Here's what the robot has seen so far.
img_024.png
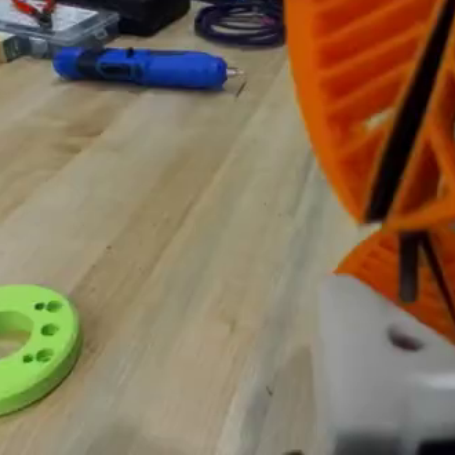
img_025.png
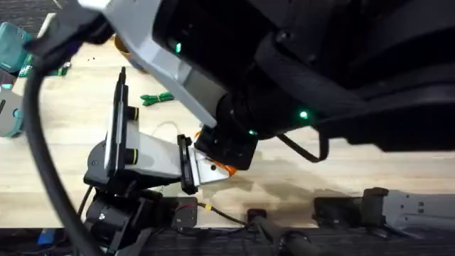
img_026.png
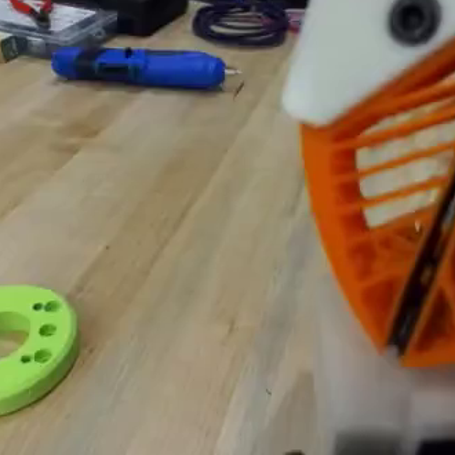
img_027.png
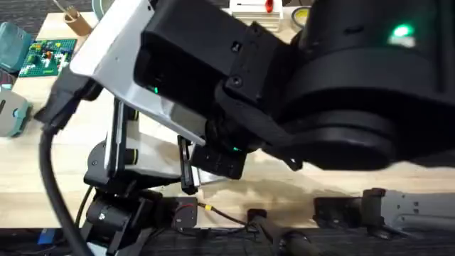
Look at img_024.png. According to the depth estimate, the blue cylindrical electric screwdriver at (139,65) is sixty centimetres from the camera.
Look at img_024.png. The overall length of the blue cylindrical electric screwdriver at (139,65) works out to twenty-one centimetres.
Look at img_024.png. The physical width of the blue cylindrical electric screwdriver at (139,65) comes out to four centimetres.
